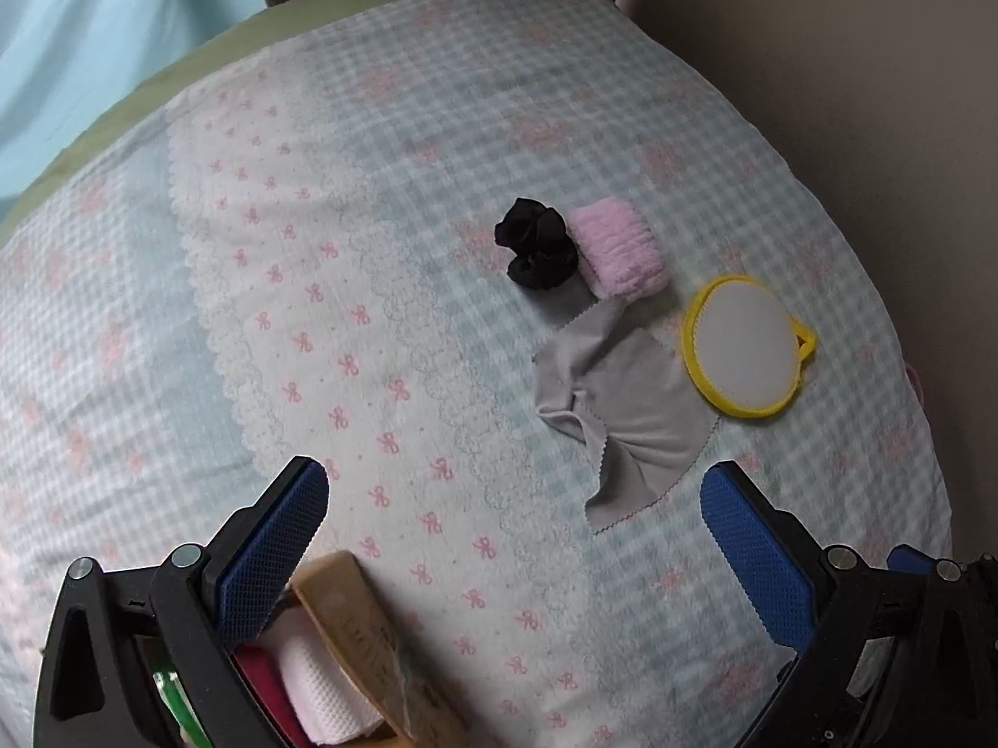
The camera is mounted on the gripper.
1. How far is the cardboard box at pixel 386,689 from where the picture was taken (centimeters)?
About 17.4 centimeters from the camera.
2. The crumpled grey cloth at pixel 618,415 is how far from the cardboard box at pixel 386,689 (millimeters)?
Roughly 231 millimeters.
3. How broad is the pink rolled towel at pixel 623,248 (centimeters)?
5.5 centimeters, roughly.
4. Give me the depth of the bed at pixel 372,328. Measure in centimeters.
Close to 30.5 centimeters.
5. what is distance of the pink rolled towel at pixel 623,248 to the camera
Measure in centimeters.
The depth is 28.7 centimeters.
